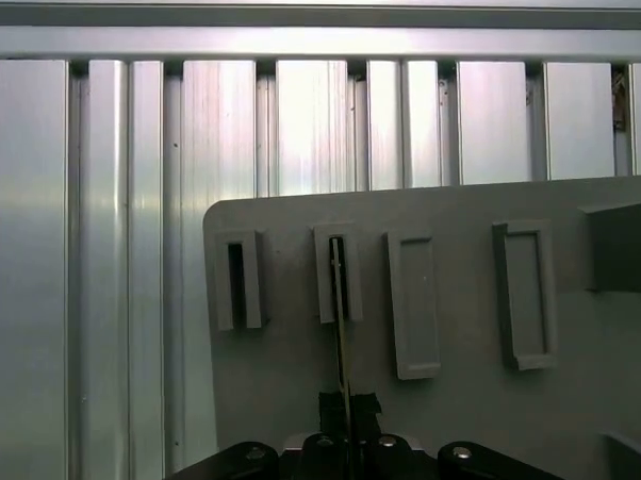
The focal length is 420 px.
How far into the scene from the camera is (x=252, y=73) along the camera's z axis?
18.4cm

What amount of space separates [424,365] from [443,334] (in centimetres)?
1.7

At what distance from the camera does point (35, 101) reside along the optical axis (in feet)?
0.589

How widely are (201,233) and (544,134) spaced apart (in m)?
0.158

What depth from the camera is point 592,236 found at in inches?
6.83

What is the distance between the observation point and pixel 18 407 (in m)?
0.173

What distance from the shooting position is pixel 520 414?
0.171 m

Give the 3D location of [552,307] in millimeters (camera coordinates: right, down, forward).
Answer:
(91, 26, 164)

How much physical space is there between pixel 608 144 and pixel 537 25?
6.3 centimetres

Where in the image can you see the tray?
(471, 435)

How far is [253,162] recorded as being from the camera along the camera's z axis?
182 mm

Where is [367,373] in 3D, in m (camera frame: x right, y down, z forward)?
(0.019, 0.054, 0.170)

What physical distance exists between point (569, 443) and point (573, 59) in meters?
0.167

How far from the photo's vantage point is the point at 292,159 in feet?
0.598

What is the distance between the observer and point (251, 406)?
169 mm

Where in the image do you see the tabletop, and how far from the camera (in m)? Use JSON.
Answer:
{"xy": [87, 253], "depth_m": 0.178}
